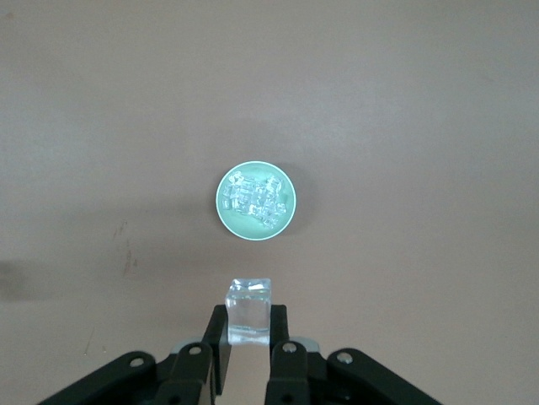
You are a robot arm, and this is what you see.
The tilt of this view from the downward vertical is 8 deg.
